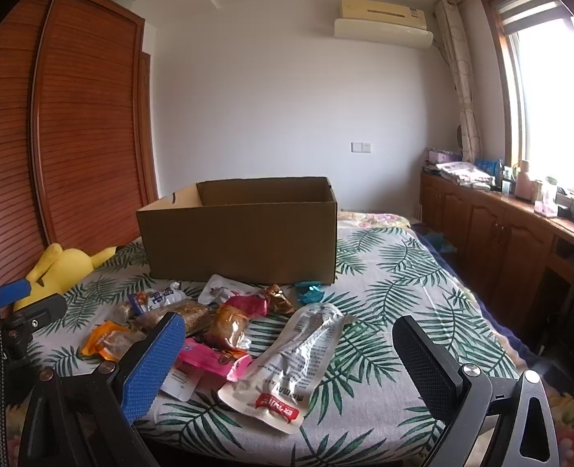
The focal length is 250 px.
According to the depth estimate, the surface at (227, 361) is 203 millimetres from the camera.
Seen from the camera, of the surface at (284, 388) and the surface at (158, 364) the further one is the surface at (284, 388).
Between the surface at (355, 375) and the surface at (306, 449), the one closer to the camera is the surface at (306, 449).
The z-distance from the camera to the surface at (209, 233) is 342 millimetres.
